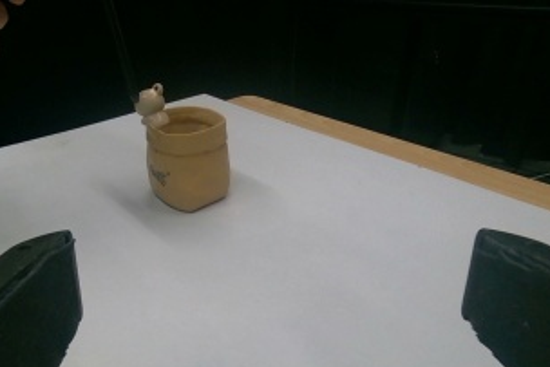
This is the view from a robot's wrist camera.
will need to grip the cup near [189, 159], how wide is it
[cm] Maybe 7.3 centimeters.
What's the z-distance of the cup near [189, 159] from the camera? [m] It's 0.341 meters away.
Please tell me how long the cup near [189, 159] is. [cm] I'd put the cup near [189, 159] at 10.6 centimeters.
